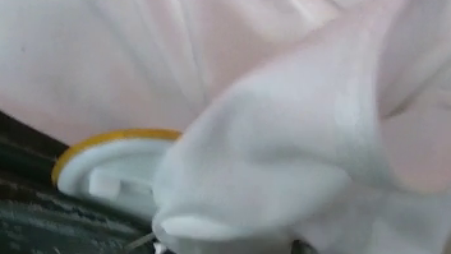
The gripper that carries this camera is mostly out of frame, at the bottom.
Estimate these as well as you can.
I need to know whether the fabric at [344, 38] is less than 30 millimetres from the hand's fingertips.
No

